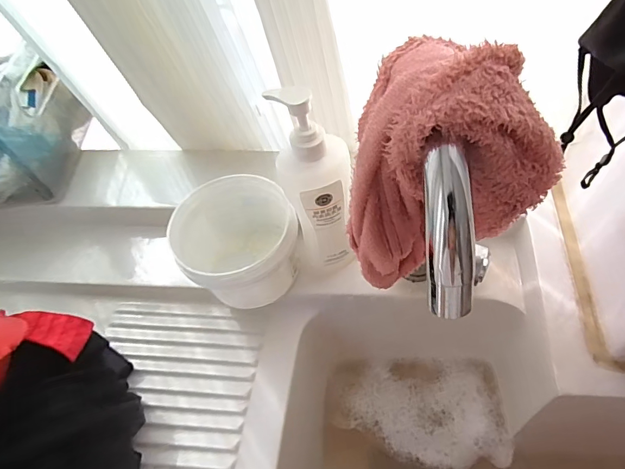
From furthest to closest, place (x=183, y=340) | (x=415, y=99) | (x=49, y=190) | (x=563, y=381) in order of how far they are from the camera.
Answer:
(x=49, y=190) > (x=183, y=340) > (x=563, y=381) > (x=415, y=99)

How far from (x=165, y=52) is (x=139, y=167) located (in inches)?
10.76

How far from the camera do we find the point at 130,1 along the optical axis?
1.274 ft

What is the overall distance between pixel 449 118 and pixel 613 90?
0.177 meters

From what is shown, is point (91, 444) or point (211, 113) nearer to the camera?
point (91, 444)

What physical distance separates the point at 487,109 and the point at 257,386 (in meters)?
0.383

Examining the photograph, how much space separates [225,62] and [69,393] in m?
0.339

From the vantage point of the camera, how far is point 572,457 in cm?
45.5

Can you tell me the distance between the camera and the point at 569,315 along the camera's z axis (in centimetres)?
37.4

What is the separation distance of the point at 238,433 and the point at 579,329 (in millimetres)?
344

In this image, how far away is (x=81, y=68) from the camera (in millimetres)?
530

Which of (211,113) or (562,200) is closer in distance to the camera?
(562,200)

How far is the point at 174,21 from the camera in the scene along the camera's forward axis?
15.72 inches

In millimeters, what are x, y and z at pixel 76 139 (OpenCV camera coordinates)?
(-318, -135, 626)

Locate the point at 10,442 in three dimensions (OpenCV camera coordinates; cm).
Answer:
(-23.7, 16.5, 38.5)

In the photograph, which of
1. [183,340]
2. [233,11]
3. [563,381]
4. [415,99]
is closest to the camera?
[415,99]

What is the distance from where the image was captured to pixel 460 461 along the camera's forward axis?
48.0cm

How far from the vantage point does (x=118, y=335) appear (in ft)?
1.666

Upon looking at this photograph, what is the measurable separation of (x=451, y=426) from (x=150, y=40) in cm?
53.2

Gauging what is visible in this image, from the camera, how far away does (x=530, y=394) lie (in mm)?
425

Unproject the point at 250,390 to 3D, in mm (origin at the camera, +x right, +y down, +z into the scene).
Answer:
(-59, 159, 453)

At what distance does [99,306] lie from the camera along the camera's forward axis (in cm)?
54.5

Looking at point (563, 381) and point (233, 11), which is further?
point (233, 11)
